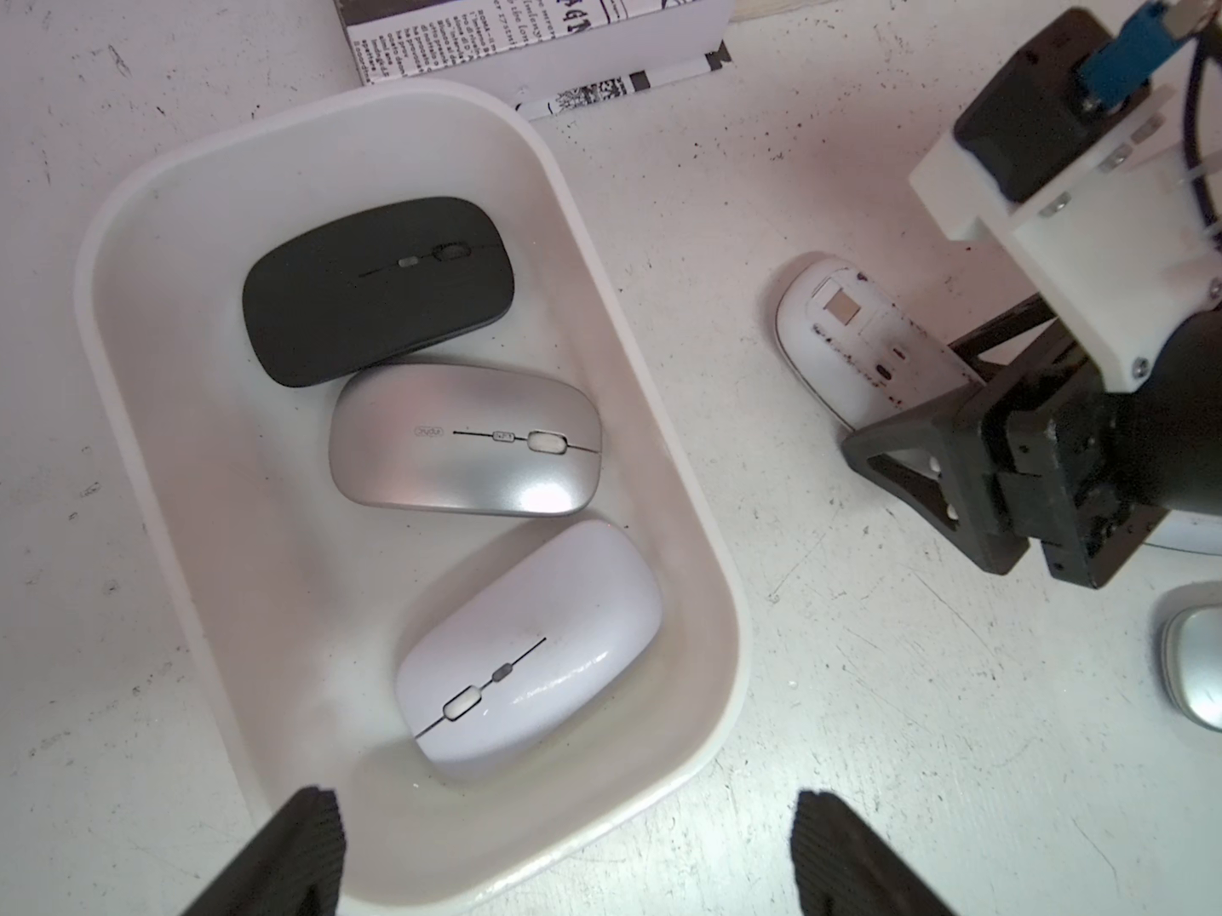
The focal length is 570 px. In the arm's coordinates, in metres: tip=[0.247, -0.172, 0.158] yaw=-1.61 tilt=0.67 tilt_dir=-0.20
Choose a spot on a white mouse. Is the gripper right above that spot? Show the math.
White mouse: pixel (541, 640)
Spot straight below the gripper: (544, 709)
Offset right in the picture ≈ -0.002 m
Offset up in the picture ≈ 0.024 m
Picture right, in the arm's axes = (cos(yaw), sin(yaw)) = (cos(-1.61), sin(-1.61)) = (-0.039, -0.999)
Picture up, in the arm's axes = (-sin(yaw), cos(yaw)) = (0.999, -0.039)
Move = offset right · picture right + offset up · picture up = -0.002 · (-0.039, -0.999) + 0.024 · (0.999, -0.039) = (0.024, 0.001) m
New position = tip + move = (0.247, -0.172) + (0.024, 0.001) = (0.271, -0.171) m
Distance to move = √(0.024² + 0.001²) = 0.024 m
Lined up (within 0.02 m)? 0.024 ≥ 0.02, so no
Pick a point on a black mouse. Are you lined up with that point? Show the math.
Black mouse: pixel (398, 278)
Spot straight below the gripper: (544, 709)
Offset right in the picture ≈ -0.062 m
Offset up in the picture ≈ 0.161 m
Picture right, in the arm's axes = (cos(yaw), sin(yaw)) = (cos(-1.61), sin(-1.61)) = (-0.039, -0.999)
Picture up, in the arm's axes = (-sin(yaw), cos(yaw)) = (0.999, -0.039)
Move = offset right · picture right + offset up · picture up = -0.062 · (-0.039, -0.999) + 0.161 · (0.999, -0.039) = (0.163, 0.056) m
New position = tip + move = (0.247, -0.172) + (0.163, 0.056) = (0.410, -0.116) m
Distance to move = √(0.163² + 0.056²) = 0.172 m
Lined up (within 0.02 m)? 0.172 ≥ 0.02, so no
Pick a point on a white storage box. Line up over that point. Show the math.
White storage box: pixel (313, 583)
Spot straight below the gripper: (544, 709)
Offset right in the picture ≈ -0.095 m
Offset up in the picture ≈ 0.045 m
Picture right, in the arm's axes = (cos(yaw), sin(yaw)) = (cos(-1.61), sin(-1.61)) = (-0.039, -0.999)
Picture up, in the arm's axes = (-sin(yaw), cos(yaw)) = (0.999, -0.039)
Move = offset right · picture right + offset up · picture up = -0.095 · (-0.039, -0.999) + 0.045 · (0.999, -0.039) = (0.049, 0.093) m
New position = tip + move = (0.247, -0.172) + (0.049, 0.093) = (0.296, -0.079) m
Distance to move = √(0.049² + 0.093²) = 0.105 m
Already lined up (within 0.02 m)? 0.105 ≥ 0.02, so no
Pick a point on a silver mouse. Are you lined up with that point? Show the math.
Silver mouse: pixel (444, 437)
Spot straight below the gripper: (544, 709)
Offset right in the picture ≈ -0.042 m
Offset up in the picture ≈ 0.097 m
Picture right, in the arm's axes = (cos(yaw), sin(yaw)) = (cos(-1.61), sin(-1.61)) = (-0.039, -0.999)
Picture up, in the arm's axes = (-sin(yaw), cos(yaw)) = (0.999, -0.039)
Move = offset right · picture right + offset up · picture up = -0.042 · (-0.039, -0.999) + 0.097 · (0.999, -0.039) = (0.099, 0.038) m
New position = tip + move = (0.247, -0.172) + (0.099, 0.038) = (0.346, -0.134) m
Distance to move = √(0.099² + 0.038²) = 0.106 m
Lined up (within 0.02 m)? 0.106 ≥ 0.02, so no
